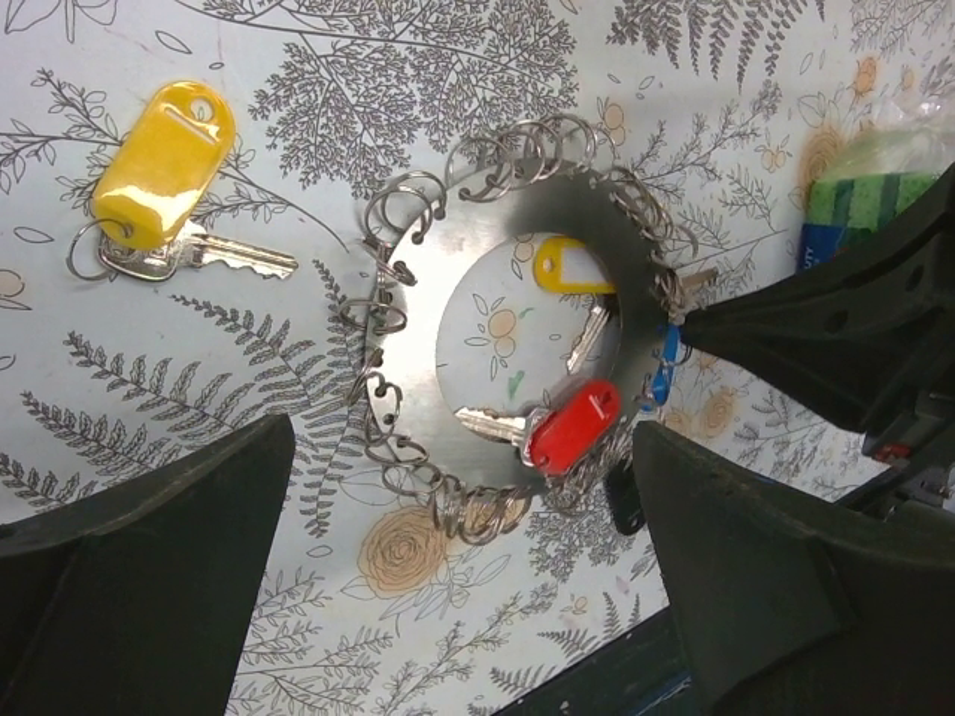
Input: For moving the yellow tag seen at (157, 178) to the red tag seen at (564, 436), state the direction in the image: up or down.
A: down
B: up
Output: A
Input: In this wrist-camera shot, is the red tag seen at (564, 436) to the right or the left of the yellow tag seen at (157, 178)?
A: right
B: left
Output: A
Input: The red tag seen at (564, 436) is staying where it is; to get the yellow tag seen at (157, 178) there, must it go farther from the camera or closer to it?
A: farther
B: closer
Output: A
